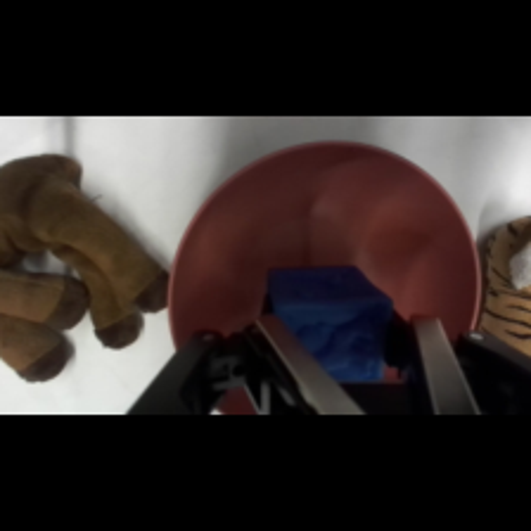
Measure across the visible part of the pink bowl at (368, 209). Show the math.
Real size ≈ 15.8 cm
Edges: (182, 245), (471, 238)
Apparent size = √((471 - 182)² + (245 - 238)²) = 289 px
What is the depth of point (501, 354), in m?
0.096
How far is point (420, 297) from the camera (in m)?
0.196
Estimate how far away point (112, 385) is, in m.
0.217
